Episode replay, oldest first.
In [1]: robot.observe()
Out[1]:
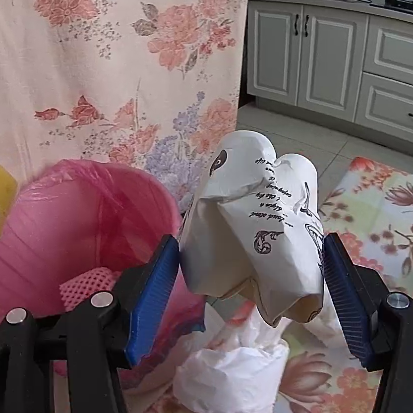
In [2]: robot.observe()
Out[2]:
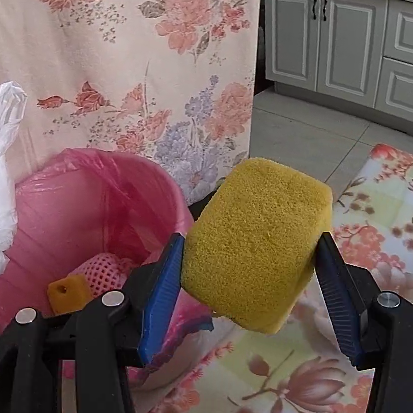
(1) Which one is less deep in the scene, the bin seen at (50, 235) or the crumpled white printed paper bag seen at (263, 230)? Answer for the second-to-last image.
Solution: The crumpled white printed paper bag
